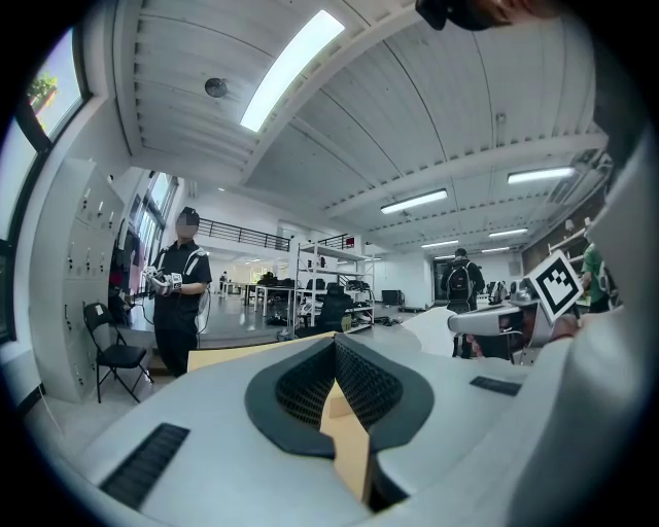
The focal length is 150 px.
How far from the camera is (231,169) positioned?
1.955 metres

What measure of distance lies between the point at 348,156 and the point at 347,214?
1.840 meters

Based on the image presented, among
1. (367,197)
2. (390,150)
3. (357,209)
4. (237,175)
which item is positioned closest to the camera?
(390,150)

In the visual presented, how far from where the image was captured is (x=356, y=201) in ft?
9.182

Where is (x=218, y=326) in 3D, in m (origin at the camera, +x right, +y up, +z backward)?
(-1.895, -1.087, -2.172)

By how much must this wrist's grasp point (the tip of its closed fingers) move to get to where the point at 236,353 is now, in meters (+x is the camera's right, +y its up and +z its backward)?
(-0.483, -0.403, -0.530)

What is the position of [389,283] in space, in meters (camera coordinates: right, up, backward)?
(2.246, -0.815, -5.734)

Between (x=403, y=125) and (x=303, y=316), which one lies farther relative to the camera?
(x=303, y=316)

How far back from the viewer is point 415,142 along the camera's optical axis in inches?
58.57

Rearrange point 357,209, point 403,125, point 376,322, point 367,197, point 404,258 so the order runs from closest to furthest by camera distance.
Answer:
point 403,125 < point 367,197 < point 357,209 < point 376,322 < point 404,258

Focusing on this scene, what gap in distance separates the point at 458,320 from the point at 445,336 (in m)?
0.041

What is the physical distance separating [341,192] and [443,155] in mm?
1761

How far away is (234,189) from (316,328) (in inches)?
99.57

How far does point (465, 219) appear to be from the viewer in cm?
325.0

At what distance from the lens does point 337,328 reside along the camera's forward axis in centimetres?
194.1

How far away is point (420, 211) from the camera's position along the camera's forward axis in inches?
126.25

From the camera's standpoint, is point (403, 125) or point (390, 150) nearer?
point (403, 125)

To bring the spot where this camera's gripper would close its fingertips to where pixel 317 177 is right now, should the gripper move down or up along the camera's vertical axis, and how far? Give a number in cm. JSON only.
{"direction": "up", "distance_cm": 143.0}

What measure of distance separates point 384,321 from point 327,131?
14.374 ft

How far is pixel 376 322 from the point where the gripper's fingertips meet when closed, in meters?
4.560

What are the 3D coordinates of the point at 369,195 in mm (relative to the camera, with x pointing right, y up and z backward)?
(674, 1208, -2605)

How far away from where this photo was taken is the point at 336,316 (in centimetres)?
210.8

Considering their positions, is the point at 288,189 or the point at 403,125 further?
the point at 288,189

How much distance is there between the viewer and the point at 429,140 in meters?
1.408

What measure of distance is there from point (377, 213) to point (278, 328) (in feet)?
10.551

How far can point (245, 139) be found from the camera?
1.481 metres

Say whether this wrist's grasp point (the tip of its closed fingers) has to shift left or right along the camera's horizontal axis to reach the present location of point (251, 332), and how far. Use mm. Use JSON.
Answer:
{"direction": "left", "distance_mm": 1274}
